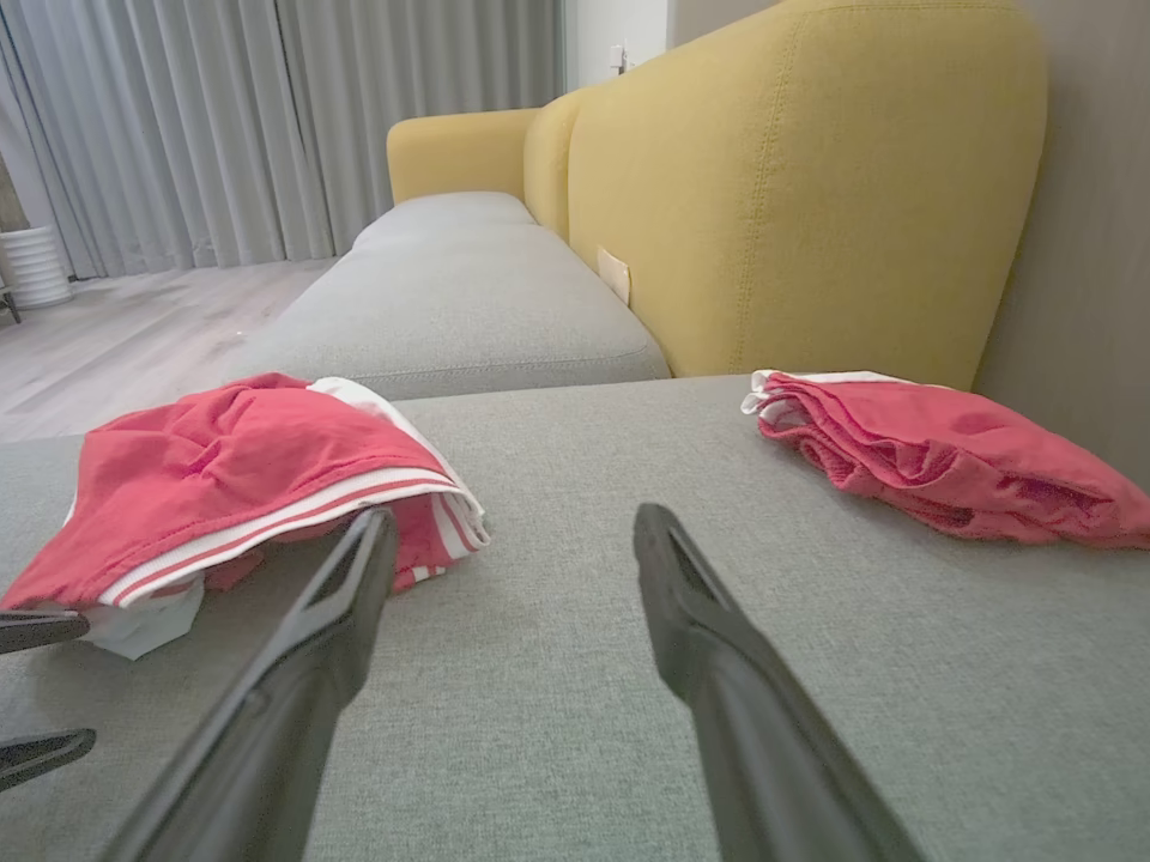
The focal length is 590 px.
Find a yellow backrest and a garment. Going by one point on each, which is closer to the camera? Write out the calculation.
Yellow backrest: pixel (806, 153), depth ~ 52.0 cm
Garment: pixel (231, 471), depth ~ 23.1 cm
Depths: 23.1 < 52.0
Closer: garment
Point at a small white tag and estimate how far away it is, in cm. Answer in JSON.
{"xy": [615, 267], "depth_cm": 101.6}
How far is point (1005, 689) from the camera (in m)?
0.210
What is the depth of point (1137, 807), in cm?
17.2
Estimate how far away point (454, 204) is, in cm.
211.8
